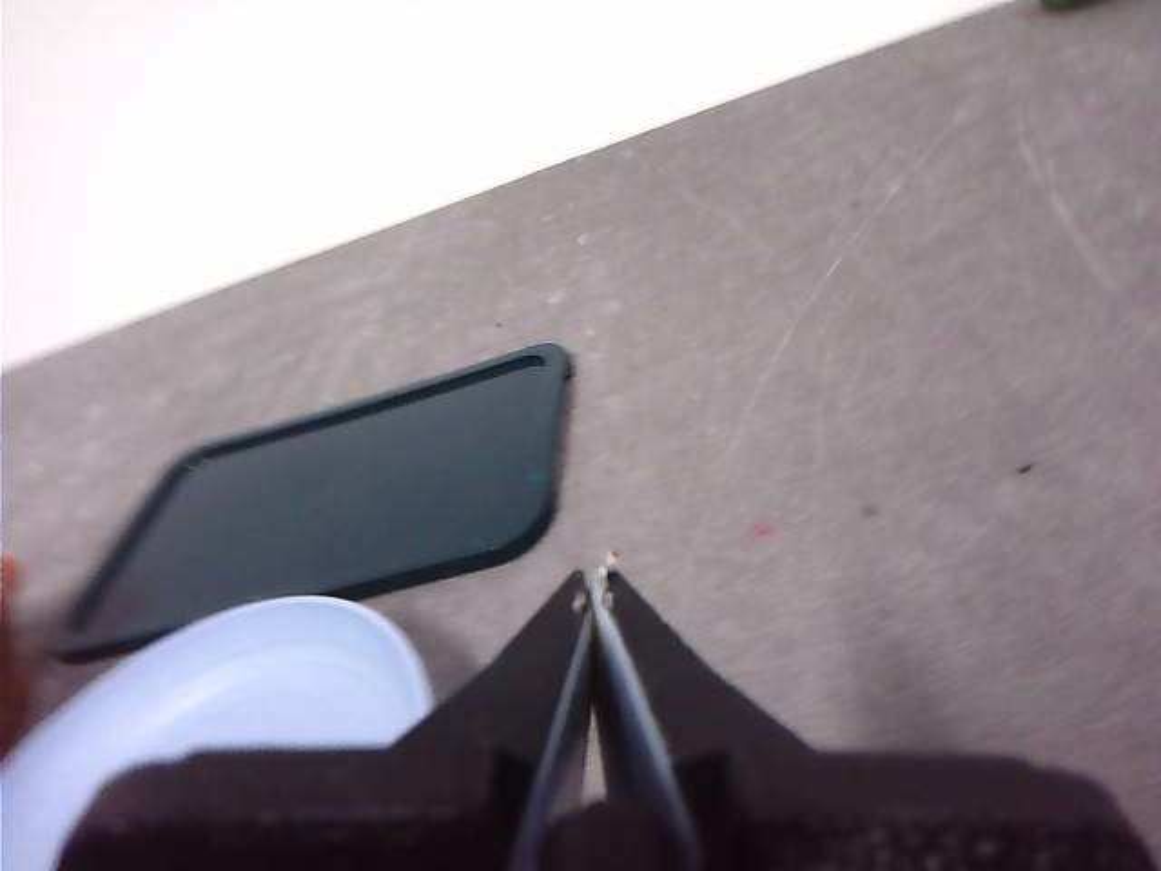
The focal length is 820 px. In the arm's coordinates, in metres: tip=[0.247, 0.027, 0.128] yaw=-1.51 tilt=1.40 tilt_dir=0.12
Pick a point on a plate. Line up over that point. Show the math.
Plate: pixel (218, 699)
Going straight down, the gripper lands: below the image
Offset right in the image ≈ -0.201 m
Offset up in the image ≈ 0.128 m
Image right, in the arm's axes = (cos(yaw), sin(yaw)) = (cos(-1.51), sin(-1.51)) = (0.061, -0.998)
Image up, in the arm's axes = (-sin(yaw), cos(yaw)) = (0.998, 0.061)
Move = offset right × image right + offset up × image up = -0.201 × (0.061, -0.998) + 0.128 × (0.998, 0.061) = (0.115, 0.208) m
Goal = tip + move = (0.247, 0.027) + (0.115, 0.208) = (0.362, 0.235) m
Distance to move = √(0.115² + 0.208²) = 0.238 m
Already lined up (within 0.02 m)? 0.238 ≥ 0.02, so no
